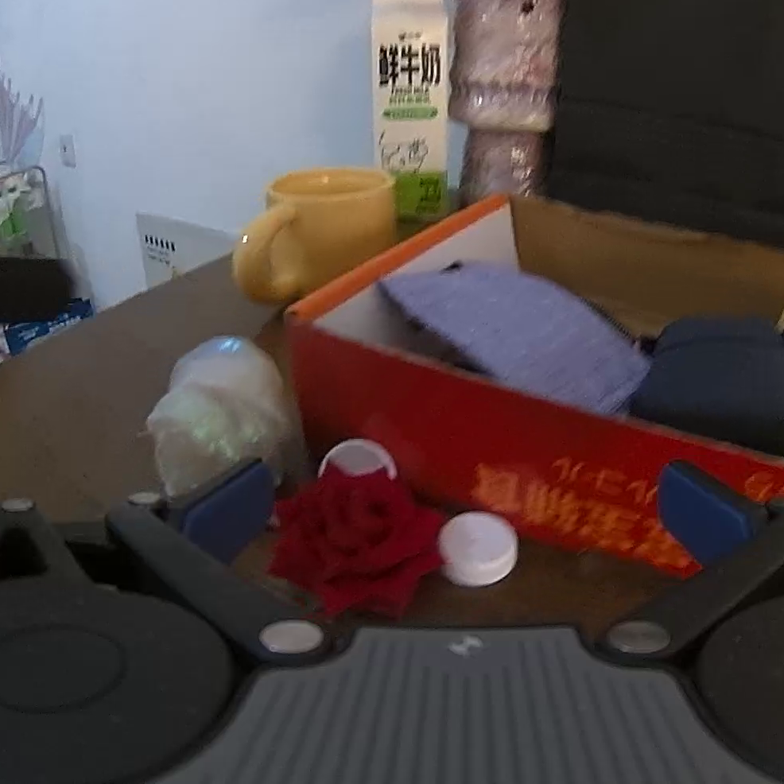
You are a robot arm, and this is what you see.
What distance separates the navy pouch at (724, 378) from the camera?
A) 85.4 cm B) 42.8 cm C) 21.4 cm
C

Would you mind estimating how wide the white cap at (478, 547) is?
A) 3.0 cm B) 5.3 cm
A

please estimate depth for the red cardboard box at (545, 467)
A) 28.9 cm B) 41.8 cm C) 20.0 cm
C

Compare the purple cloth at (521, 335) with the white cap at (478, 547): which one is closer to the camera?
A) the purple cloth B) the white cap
B

